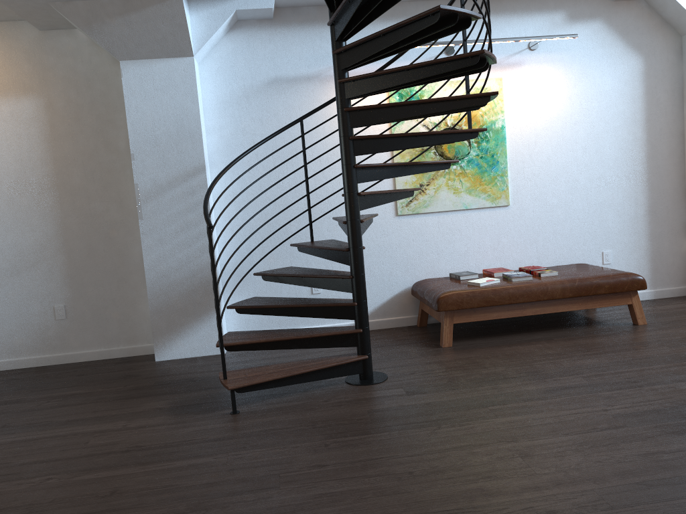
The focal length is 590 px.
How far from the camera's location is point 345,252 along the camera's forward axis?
4145mm

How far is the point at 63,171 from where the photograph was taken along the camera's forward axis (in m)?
5.19

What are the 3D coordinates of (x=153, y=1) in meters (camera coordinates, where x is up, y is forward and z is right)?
(1.95, 4.53, -1.44)

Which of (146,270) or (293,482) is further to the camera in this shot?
(146,270)

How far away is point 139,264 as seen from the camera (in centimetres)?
534

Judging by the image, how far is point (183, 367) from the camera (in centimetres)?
486

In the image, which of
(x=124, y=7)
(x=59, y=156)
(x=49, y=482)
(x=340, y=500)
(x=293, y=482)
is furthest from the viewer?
(x=59, y=156)

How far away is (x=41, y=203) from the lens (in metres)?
5.20

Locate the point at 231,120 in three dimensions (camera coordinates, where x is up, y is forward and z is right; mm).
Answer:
(1227, 5321, -999)

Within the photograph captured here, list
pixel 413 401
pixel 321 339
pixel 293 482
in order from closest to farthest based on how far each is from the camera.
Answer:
pixel 293 482 → pixel 413 401 → pixel 321 339

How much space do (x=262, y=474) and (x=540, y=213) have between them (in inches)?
157

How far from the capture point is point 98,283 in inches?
209

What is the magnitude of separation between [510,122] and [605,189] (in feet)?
3.84

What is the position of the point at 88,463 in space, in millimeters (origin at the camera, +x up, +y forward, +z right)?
(-1088, 3128, -1342)

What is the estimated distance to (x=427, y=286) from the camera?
5.27m

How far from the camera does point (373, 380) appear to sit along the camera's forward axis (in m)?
4.09

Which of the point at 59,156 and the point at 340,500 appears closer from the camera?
the point at 340,500

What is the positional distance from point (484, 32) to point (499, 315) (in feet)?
8.68

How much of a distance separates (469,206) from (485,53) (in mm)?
2381

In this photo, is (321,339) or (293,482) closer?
(293,482)

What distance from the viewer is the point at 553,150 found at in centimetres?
570

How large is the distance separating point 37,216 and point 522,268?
4.38 meters

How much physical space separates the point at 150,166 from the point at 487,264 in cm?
321
